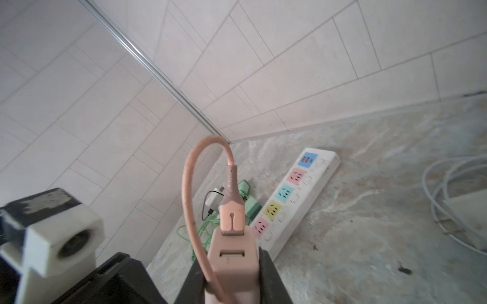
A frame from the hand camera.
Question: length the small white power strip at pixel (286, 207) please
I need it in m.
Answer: roughly 0.221m

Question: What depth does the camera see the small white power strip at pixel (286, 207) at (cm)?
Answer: roughly 33.3cm

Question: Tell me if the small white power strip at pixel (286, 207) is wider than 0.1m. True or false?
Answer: false

